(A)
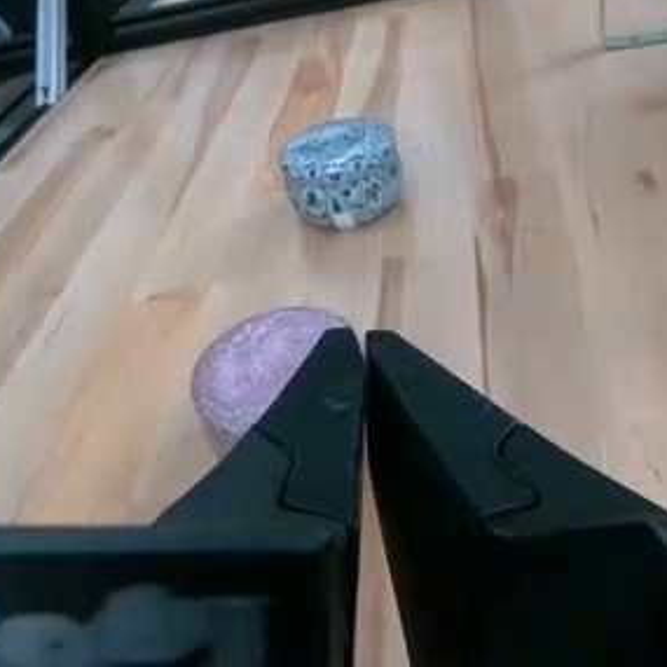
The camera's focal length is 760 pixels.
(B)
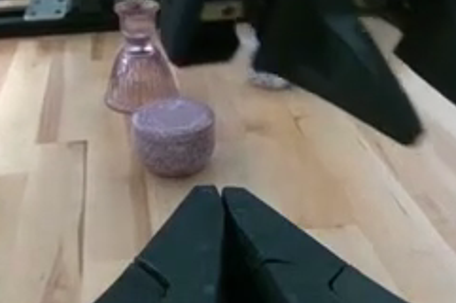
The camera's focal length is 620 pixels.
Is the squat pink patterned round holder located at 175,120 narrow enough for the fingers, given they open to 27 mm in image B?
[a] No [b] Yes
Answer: [a] No
